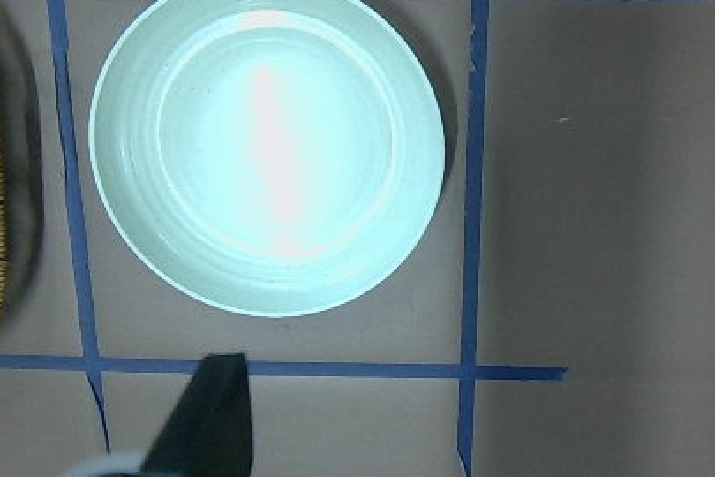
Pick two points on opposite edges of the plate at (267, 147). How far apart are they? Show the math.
Actual span ≈ 19.7 cm
Edge pixels: (90, 143), (444, 143)
Span in the image = 444 - 90 = 354 px
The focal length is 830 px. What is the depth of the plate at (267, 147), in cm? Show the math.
Distance = focal length * actual span / span in the image = 830 * 19.7 / 354 = 46.2 cm
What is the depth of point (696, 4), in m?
0.456
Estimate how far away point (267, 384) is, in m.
0.524
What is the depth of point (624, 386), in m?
0.520
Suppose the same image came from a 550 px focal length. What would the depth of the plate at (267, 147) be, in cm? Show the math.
Distance = focal length * actual span / span in the image = 550 * 19.7 / 354 = 30.6 cm
